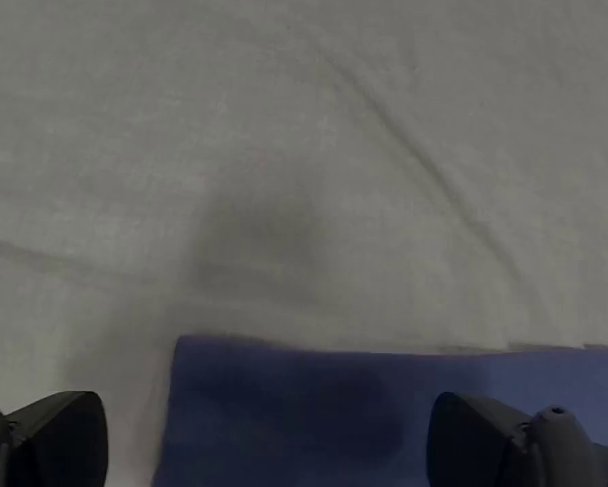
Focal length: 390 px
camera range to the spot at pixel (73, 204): 14.7 cm
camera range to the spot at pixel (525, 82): 24.3 cm
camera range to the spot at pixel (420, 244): 15.9 cm
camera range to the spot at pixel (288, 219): 15.7 cm
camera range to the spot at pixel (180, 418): 11.4 cm
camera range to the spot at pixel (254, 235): 15.2 cm
